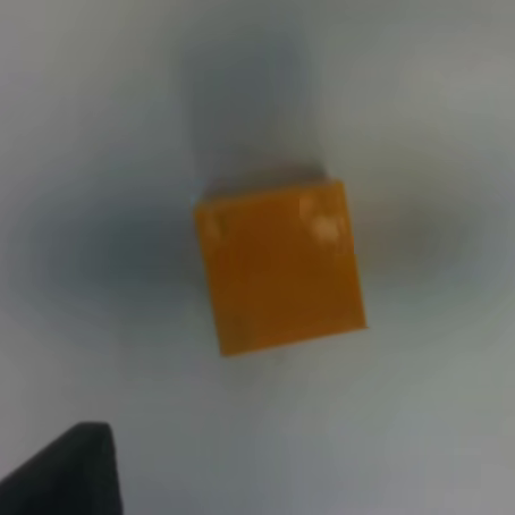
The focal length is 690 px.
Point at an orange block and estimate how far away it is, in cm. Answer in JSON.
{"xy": [279, 255], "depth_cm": 18.5}
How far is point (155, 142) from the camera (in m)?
0.211
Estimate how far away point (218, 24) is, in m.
0.207
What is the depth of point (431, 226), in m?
0.223
